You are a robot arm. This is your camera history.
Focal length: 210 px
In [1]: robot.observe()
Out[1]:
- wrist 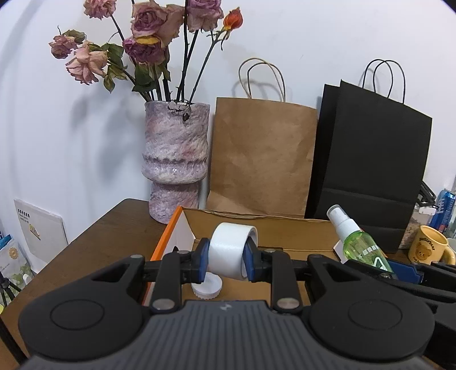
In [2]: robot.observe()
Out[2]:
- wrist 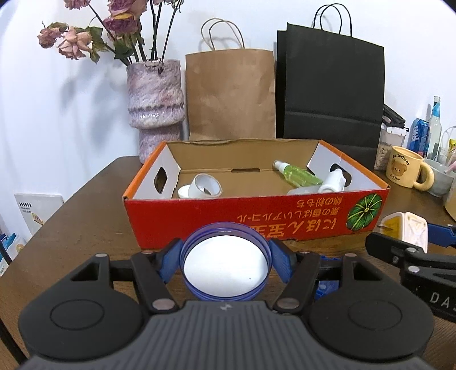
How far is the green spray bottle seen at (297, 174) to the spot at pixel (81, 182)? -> About 27.5 inches
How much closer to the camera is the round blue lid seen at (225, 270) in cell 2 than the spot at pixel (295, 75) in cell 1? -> 10.4 inches
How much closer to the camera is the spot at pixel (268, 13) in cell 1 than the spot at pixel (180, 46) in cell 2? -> 3.6 inches
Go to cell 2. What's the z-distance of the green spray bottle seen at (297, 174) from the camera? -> About 14.7 inches
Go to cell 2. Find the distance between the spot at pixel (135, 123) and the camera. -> About 16.2 inches
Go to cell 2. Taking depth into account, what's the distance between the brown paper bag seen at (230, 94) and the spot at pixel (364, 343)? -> About 18.7 inches
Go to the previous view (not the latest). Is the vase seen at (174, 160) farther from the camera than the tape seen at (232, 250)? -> Yep
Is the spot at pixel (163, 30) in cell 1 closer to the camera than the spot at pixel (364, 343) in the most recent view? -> Nope
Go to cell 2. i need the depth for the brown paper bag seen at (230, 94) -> About 17.2 inches
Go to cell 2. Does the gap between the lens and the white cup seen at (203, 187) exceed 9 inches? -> Yep
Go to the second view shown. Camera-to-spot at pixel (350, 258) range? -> About 3.5 inches
